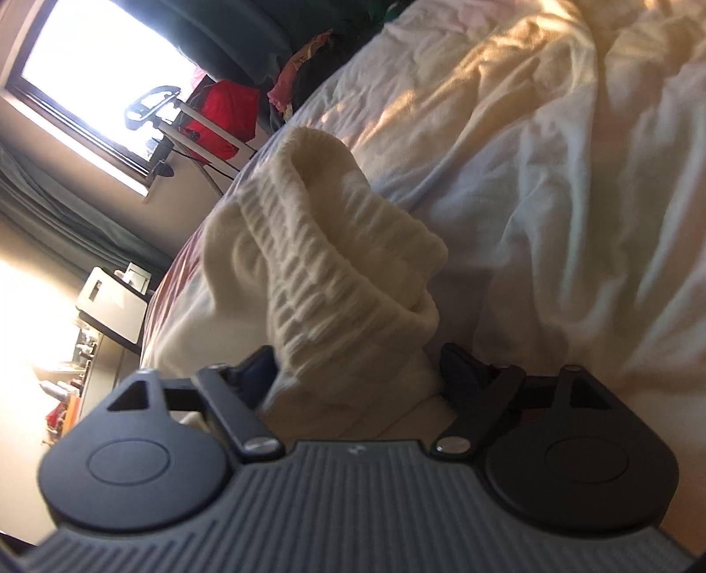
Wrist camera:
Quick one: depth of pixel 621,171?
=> The image puts pixel 621,171 at a depth of 11.5 cm.
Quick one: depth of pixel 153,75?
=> The image puts pixel 153,75 at a depth of 122.9 cm.
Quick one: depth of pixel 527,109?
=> The image puts pixel 527,109 at a depth of 18.5 cm.
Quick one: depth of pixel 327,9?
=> The image puts pixel 327,9 at a depth of 110.8 cm.
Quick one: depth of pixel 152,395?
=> The image puts pixel 152,395 at a depth of 6.8 cm.
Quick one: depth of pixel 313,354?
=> The image puts pixel 313,354 at a depth of 10.0 cm.
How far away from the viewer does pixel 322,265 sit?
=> The z-distance from the camera to pixel 322,265 is 10.2 cm.
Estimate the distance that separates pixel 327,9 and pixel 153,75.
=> The segment joining pixel 327,9 and pixel 153,75 has a length of 95.8 cm.
